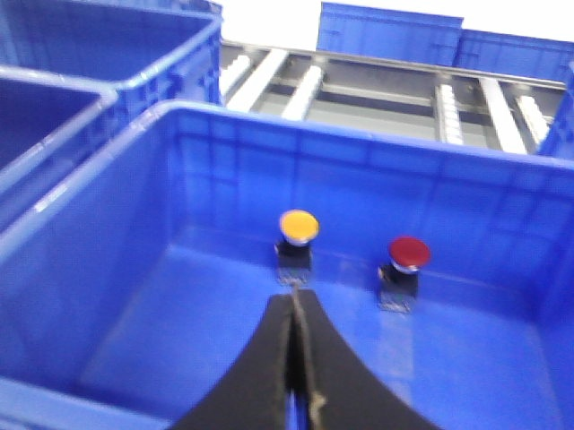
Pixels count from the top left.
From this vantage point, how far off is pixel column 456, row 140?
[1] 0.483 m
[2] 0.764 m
2
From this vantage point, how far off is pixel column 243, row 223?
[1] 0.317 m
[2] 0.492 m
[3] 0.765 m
2
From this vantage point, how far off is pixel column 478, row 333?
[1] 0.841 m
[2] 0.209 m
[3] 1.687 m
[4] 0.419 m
4
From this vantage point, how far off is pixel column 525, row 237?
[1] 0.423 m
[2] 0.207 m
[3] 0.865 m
1
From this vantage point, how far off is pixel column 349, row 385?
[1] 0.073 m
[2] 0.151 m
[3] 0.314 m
1
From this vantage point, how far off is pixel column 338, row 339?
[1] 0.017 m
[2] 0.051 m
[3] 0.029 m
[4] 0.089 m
4
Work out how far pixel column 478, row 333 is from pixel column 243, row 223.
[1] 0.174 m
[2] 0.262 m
2
